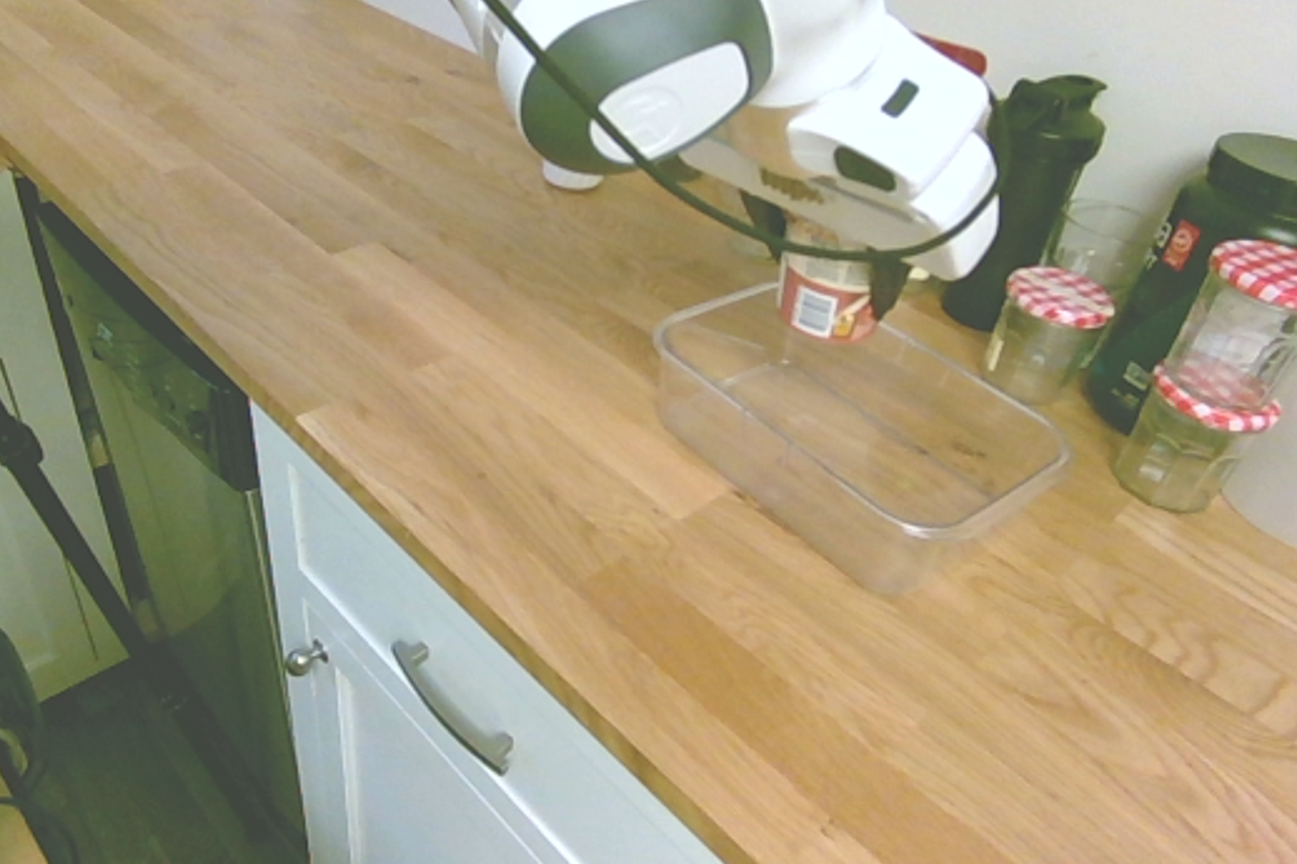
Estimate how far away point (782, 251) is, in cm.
64.4
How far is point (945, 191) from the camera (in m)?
0.465
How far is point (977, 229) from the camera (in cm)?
49.0
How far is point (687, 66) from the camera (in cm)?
38.9
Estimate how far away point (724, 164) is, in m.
0.583
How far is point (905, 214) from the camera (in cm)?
50.0
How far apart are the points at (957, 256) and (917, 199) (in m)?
0.047
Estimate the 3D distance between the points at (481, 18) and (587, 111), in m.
0.076
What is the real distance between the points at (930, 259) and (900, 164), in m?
0.087
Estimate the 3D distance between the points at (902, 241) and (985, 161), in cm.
6.3
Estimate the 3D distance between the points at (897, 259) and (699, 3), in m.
0.234
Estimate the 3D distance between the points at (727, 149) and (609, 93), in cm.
19.6
